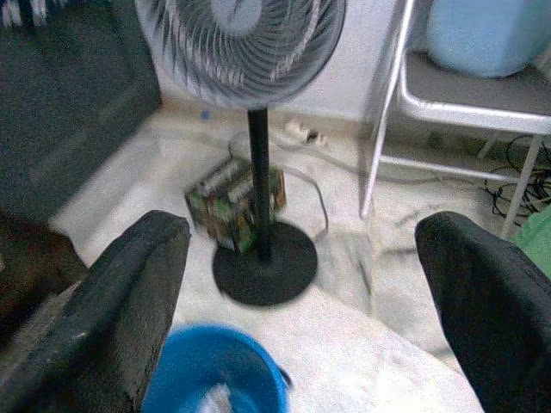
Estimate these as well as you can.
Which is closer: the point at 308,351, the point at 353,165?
The point at 308,351.
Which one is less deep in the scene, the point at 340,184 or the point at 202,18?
The point at 202,18.
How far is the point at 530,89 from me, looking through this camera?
~837 mm.
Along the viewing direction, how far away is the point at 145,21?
~431 mm.
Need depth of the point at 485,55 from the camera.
~868 mm.
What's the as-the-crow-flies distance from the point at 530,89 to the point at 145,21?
~873 mm.
